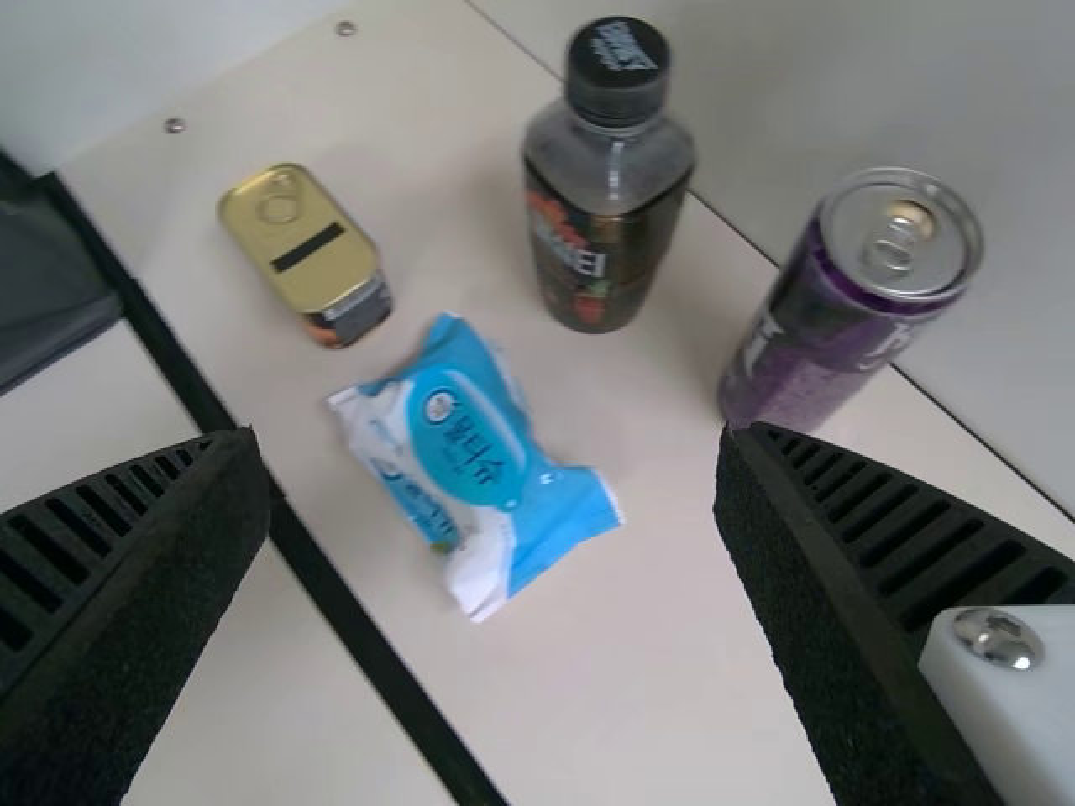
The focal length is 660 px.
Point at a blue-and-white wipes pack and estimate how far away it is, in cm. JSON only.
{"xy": [439, 429], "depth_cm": 30.6}
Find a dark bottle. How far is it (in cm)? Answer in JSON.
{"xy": [610, 163], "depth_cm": 26.2}
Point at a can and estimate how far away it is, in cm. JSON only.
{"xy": [886, 256], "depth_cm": 21.8}
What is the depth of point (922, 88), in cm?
26.2
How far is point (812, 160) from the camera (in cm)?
33.1
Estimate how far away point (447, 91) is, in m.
0.448
